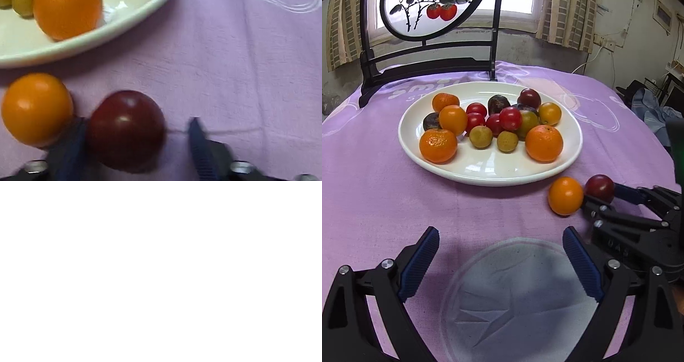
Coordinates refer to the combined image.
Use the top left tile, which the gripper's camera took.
Question: Wider than 5.1cm? I mean the dark red fruit @ (126, 131). Yes or no?
Answer: no

